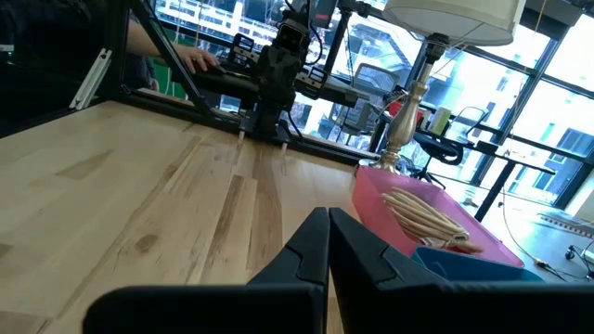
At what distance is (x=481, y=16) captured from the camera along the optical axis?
489 mm

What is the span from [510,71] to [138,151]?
14.174ft

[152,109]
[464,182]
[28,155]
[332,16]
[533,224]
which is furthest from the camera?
[464,182]

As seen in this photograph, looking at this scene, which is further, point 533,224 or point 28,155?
point 533,224

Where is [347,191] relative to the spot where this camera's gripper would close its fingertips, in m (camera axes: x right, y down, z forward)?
(0.082, 0.032, 0.521)

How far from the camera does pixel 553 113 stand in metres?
3.88

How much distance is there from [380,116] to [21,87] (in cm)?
248.9

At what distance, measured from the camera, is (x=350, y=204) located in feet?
1.89

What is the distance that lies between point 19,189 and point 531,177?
17.126 feet

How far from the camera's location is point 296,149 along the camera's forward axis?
2.535 ft

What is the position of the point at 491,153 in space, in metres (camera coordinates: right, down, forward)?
(1.618, -0.119, 2.568)

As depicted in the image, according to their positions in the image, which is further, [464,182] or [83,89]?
[464,182]

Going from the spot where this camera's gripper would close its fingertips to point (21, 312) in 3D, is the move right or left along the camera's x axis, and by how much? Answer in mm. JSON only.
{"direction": "left", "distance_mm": 219}

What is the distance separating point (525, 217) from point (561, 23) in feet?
7.63

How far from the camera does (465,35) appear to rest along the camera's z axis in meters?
0.57

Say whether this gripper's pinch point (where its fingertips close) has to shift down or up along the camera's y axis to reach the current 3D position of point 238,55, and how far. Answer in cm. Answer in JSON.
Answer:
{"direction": "up", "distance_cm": 22.5}

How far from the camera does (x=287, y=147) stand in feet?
2.51

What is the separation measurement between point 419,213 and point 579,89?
4772mm

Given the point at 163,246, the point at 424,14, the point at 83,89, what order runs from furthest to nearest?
1. the point at 83,89
2. the point at 424,14
3. the point at 163,246

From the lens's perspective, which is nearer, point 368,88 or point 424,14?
point 424,14

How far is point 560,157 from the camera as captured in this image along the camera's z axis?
4.11 m

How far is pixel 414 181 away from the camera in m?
0.62

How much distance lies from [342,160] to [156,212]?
514 mm

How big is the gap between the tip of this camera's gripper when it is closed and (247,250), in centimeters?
27.7

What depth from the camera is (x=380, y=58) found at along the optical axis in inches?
136.21

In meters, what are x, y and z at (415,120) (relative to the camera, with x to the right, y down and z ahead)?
(0.250, -0.105, 0.669)

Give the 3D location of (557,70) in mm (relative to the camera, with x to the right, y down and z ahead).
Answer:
(3113, -1193, 3650)
